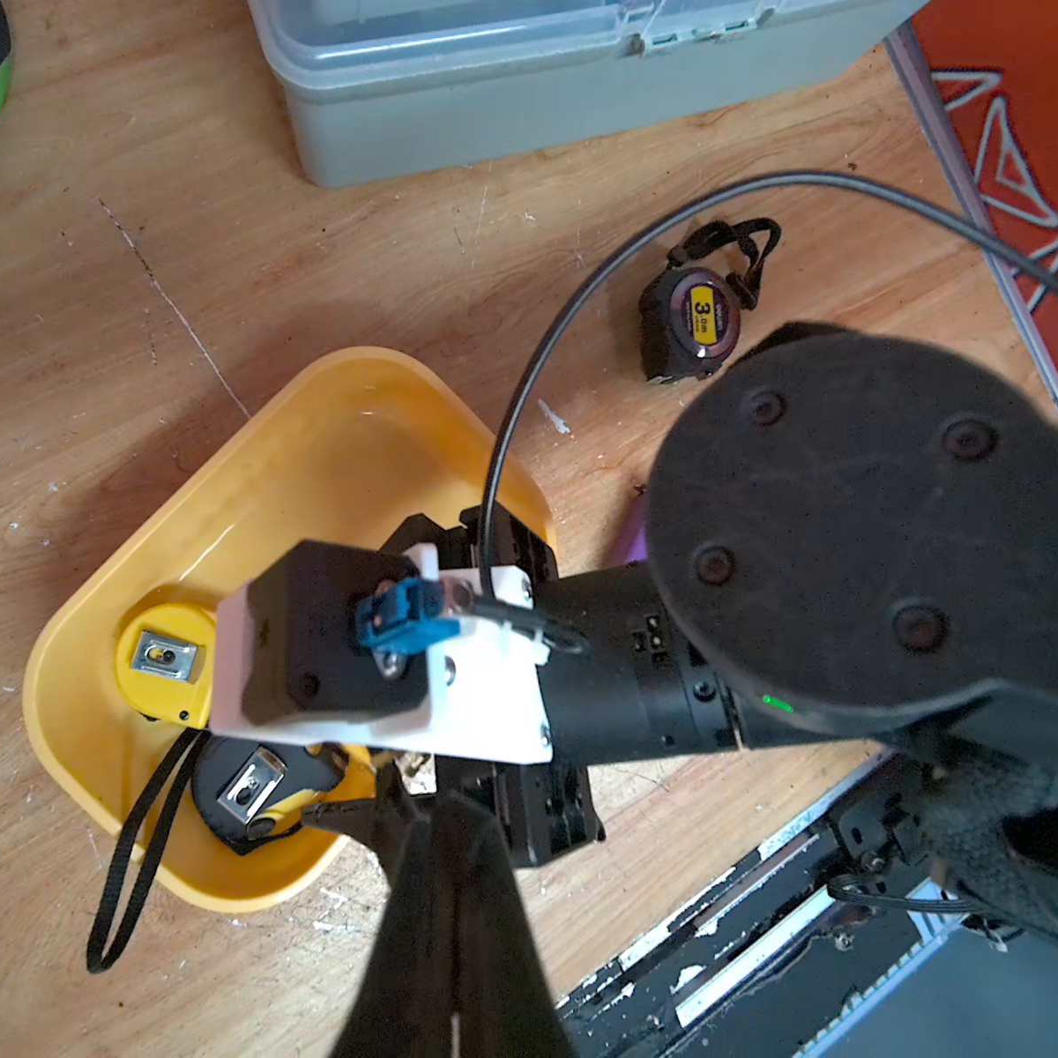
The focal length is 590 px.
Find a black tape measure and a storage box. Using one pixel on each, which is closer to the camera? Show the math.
Black tape measure: at (695, 302), depth ≈ 36.9 cm
Storage box: at (442, 82), depth ≈ 28.2 cm
Compare the depths: 28.2 < 36.9
Answer: storage box
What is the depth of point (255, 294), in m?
0.355
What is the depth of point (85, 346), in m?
0.335
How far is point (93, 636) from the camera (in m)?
0.304
